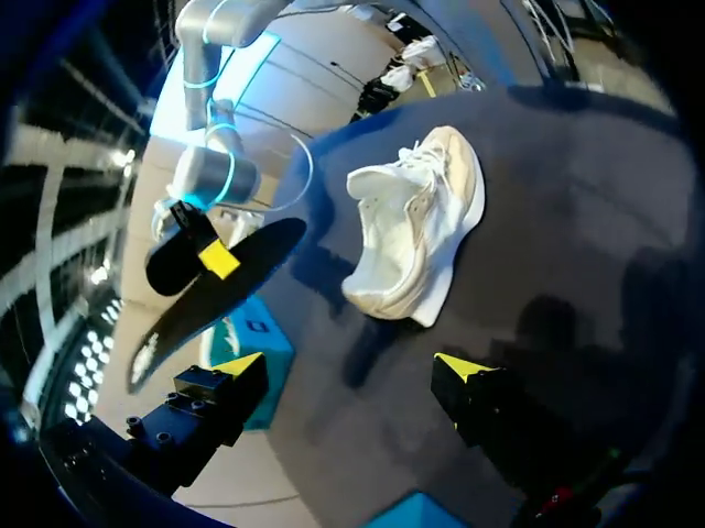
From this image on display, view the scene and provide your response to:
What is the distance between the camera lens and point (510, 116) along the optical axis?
0.785 feet

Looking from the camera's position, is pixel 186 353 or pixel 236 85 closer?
pixel 236 85

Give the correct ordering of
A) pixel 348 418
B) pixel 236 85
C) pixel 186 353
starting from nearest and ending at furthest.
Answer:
pixel 348 418
pixel 236 85
pixel 186 353

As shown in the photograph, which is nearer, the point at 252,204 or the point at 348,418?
the point at 348,418

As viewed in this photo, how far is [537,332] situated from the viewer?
181 millimetres

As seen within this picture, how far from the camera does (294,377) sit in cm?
49.6

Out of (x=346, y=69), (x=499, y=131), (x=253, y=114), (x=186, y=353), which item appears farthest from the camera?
(x=186, y=353)

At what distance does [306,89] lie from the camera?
67.01 inches

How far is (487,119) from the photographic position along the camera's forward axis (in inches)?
10.78

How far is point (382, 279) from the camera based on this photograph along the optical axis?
25.8 cm

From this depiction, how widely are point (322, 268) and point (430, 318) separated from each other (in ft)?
0.990

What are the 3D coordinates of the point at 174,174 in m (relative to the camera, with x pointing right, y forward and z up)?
(-1.614, 1.554, 0.874)

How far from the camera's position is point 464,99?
1.029 feet

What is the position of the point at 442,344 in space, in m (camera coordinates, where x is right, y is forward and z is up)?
(0.116, 0.268, -0.095)

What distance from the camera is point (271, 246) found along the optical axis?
0.196 metres

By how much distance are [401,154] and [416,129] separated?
0.605 ft

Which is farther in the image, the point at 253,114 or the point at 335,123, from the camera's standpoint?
the point at 335,123

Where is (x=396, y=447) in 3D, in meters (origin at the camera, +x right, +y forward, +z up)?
(0.066, 0.259, -0.256)

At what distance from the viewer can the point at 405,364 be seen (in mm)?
298

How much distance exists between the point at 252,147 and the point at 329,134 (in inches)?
59.33

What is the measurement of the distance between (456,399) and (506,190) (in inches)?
10.94

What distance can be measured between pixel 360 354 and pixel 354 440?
157mm

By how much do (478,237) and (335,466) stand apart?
46.2 cm
